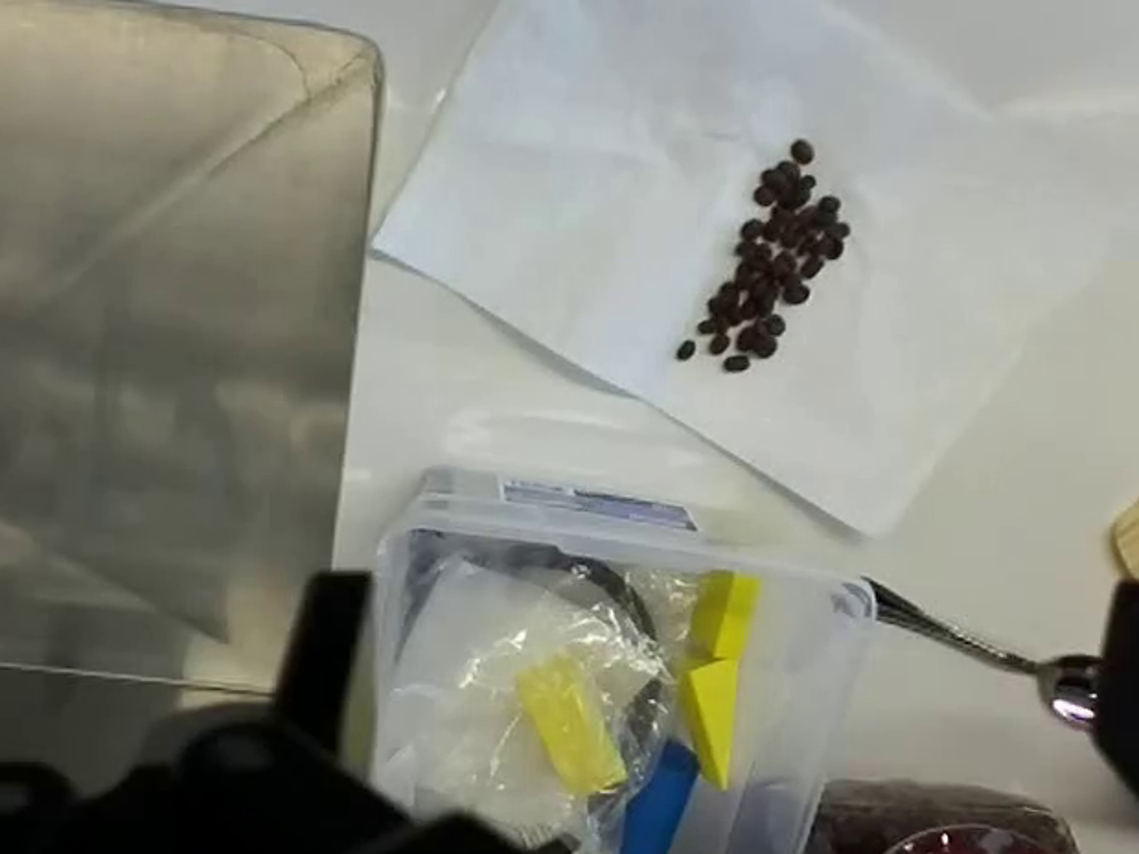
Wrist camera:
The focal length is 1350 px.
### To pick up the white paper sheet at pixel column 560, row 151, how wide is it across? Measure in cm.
Looks like 18.1 cm.

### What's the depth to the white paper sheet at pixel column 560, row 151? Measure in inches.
It's about 22.2 in away.

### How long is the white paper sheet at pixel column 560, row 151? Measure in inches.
Estimated 10.9 in.

